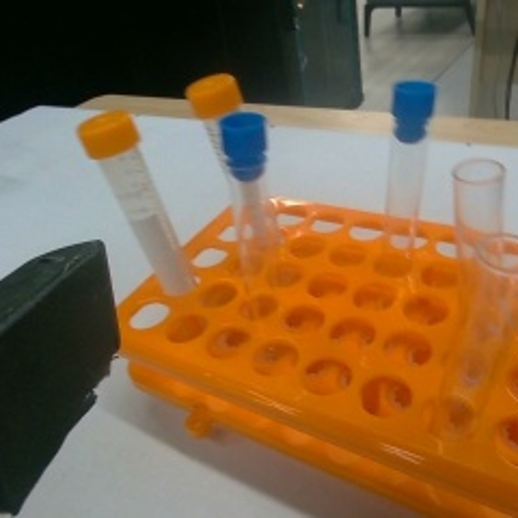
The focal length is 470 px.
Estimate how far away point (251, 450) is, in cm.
20.3
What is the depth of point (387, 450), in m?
0.148
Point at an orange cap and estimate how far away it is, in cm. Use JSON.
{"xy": [212, 93], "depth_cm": 18.7}
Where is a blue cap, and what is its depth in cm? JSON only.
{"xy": [413, 91], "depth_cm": 16.6}
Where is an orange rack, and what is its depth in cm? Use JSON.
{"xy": [298, 361], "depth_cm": 17.5}
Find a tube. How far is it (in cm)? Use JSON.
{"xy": [108, 132], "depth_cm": 17.0}
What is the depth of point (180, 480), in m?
0.196
